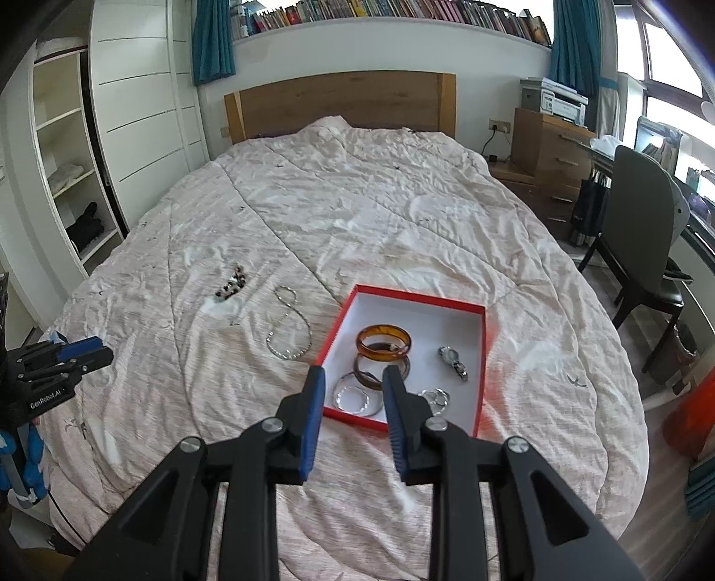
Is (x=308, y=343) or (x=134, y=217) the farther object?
(x=134, y=217)

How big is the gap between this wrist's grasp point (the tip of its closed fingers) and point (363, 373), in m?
0.231

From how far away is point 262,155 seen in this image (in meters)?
1.212

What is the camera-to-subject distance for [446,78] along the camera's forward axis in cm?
122.2

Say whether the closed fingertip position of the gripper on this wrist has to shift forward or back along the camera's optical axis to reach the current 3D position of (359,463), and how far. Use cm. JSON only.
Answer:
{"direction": "forward", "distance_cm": 13.0}

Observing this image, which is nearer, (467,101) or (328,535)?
(328,535)

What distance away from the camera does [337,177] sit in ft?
3.066

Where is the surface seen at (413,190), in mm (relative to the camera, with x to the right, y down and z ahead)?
(191, -355, 818)

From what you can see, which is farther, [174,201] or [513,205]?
[174,201]

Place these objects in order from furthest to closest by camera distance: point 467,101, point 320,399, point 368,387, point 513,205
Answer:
point 467,101
point 513,205
point 368,387
point 320,399

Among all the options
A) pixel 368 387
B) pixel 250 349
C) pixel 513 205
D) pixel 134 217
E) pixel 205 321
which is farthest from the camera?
pixel 134 217

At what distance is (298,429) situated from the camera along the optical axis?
0.248 ft

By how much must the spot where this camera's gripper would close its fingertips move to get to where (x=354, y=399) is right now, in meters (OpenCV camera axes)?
(-0.001, 0.088, 0.202)

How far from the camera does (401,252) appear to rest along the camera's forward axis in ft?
1.716

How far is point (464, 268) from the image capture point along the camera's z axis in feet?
1.611

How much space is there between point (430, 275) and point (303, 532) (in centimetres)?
44.6

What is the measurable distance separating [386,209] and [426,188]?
239mm

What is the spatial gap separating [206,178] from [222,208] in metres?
0.479

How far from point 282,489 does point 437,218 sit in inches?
26.10

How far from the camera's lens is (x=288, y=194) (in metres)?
0.837

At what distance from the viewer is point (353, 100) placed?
4.650ft

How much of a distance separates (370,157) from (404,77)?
2.728 ft

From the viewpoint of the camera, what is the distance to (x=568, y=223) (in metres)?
1.409

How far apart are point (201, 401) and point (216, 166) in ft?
4.374

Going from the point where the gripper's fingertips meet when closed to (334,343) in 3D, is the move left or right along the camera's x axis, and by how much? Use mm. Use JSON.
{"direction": "left", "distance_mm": 28}

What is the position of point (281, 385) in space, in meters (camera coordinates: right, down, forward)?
(-0.096, 0.112, 0.342)

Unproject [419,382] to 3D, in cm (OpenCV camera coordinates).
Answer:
(8.5, 10.7, 34.1)
